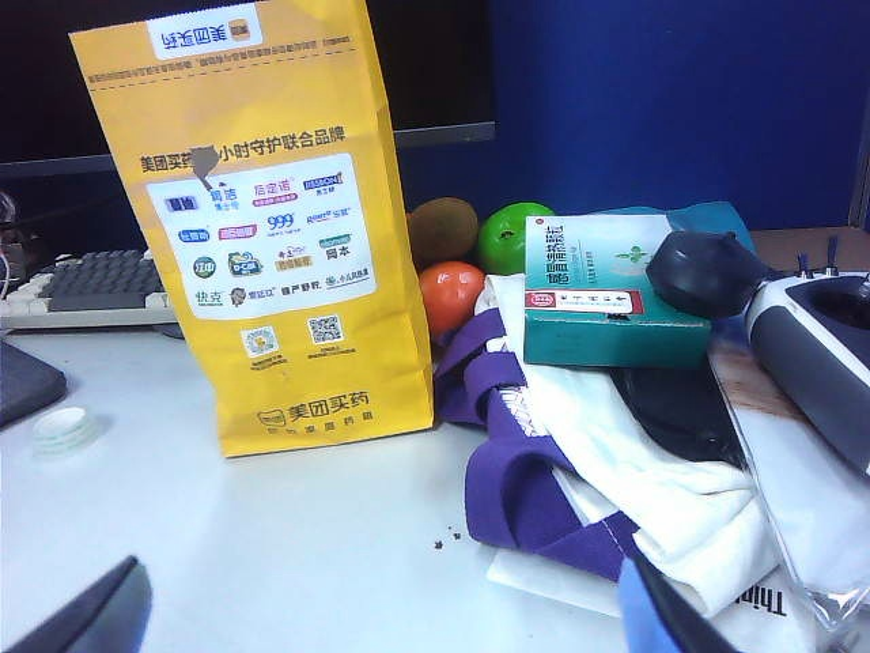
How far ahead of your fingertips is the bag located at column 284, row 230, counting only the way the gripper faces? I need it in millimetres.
266
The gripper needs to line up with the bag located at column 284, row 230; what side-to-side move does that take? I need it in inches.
3.4 to the left
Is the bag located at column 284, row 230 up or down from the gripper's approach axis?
down
